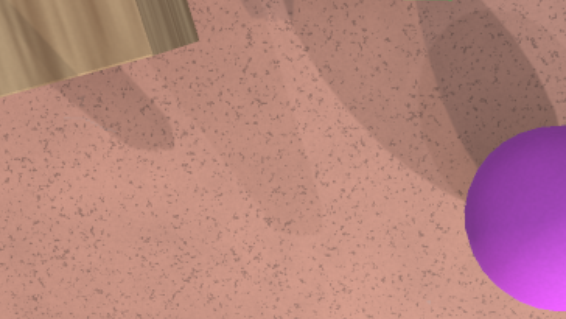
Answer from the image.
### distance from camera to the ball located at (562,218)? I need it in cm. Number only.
12.4

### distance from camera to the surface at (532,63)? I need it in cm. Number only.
15.5

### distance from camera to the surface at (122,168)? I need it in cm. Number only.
17.5

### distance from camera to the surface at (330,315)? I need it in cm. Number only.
17.8

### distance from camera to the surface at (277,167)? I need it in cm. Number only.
16.9

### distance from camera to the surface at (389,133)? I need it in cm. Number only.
16.3

